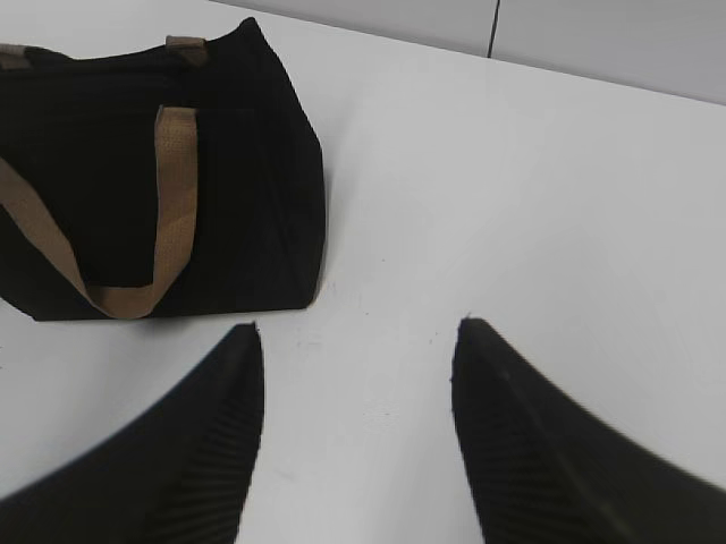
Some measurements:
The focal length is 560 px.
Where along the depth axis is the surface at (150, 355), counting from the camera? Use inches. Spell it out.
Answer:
eighteen inches
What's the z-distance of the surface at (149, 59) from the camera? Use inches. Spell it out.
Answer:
fourteen inches
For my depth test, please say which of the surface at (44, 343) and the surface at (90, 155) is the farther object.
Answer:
the surface at (44, 343)
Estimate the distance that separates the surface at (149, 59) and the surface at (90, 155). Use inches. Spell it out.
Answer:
three inches
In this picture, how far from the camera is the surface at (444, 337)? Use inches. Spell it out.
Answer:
eighteen inches
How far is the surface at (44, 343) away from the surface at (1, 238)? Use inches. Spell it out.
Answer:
five inches
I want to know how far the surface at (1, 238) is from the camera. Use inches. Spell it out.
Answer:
sixteen inches
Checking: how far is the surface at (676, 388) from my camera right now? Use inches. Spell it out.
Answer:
seventeen inches
